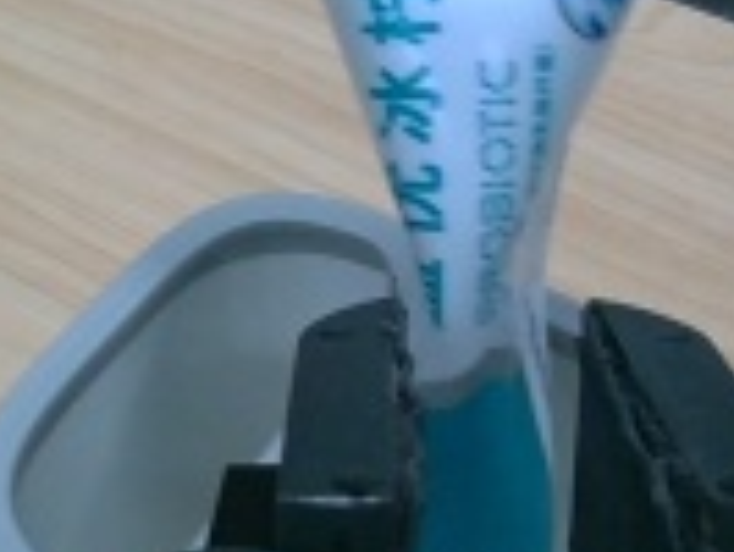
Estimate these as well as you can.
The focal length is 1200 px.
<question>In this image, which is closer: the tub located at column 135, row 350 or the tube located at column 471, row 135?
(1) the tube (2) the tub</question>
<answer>1</answer>
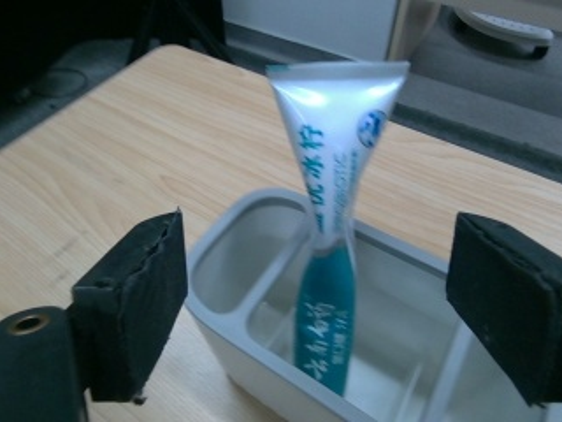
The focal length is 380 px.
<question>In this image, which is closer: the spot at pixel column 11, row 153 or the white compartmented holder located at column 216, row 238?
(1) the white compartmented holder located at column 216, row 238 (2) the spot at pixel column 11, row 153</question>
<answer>1</answer>
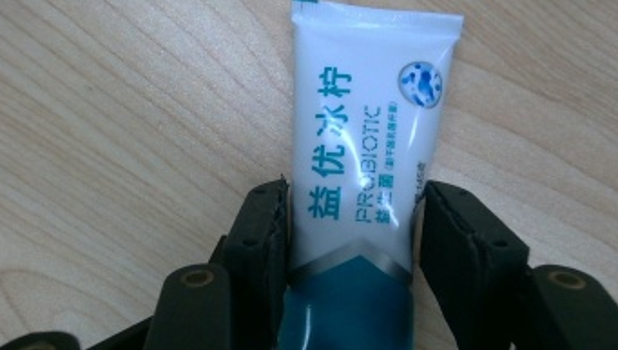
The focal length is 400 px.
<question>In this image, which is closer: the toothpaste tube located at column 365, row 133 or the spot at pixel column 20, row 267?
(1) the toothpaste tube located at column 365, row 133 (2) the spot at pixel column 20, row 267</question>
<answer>1</answer>
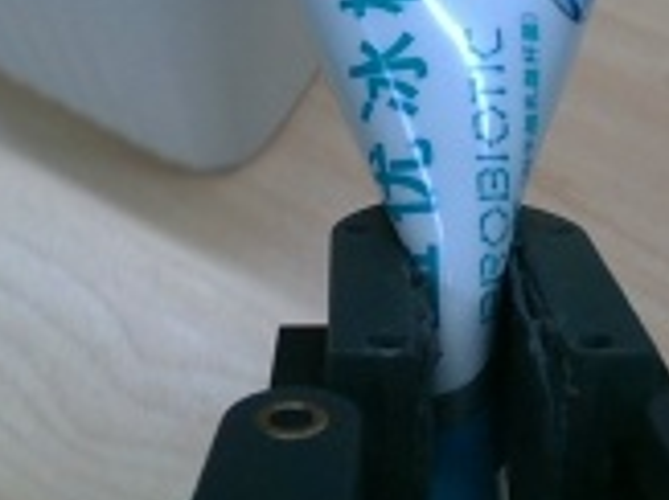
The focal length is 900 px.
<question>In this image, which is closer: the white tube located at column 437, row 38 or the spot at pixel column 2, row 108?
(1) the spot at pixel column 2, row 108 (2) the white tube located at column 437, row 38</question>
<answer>2</answer>
